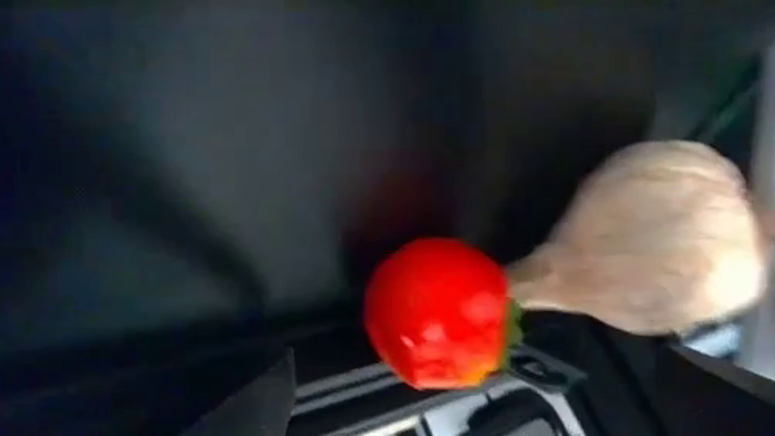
Q: To list the white garlic bulb ahead of the glossy round red tomato located at [437, 288] when naming things across the image from one edge to the other, which edge, left or right, do you begin at?
A: right
Q: A person facing toward the camera: which side of the white garlic bulb is the glossy round red tomato located at [437, 288] on for them, right or left?
A: right
